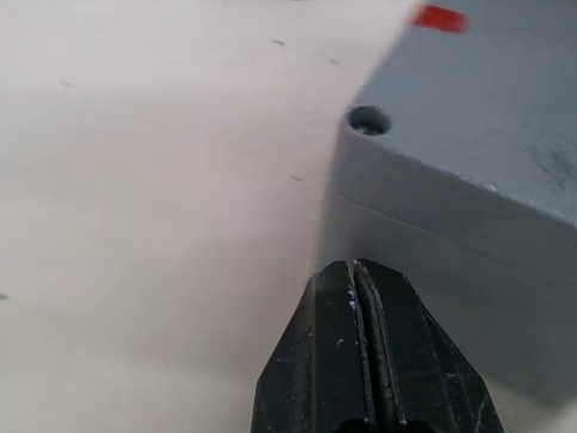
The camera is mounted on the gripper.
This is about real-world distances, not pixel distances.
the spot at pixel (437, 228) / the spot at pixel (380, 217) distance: 0.010 m
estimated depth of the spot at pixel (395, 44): 0.093 m
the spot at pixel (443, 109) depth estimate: 0.080 m
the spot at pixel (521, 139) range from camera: 0.076 m
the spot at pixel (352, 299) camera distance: 0.081 m
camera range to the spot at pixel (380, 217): 0.082 m
